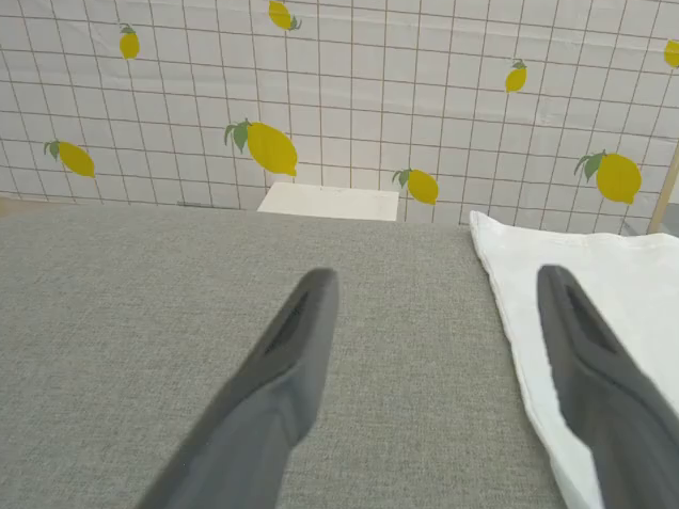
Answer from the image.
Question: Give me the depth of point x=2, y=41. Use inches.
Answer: 34.9 inches

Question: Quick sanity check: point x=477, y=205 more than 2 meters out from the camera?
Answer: no

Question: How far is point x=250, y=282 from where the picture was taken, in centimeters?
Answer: 34.0 centimeters

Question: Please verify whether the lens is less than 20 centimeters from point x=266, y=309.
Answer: no

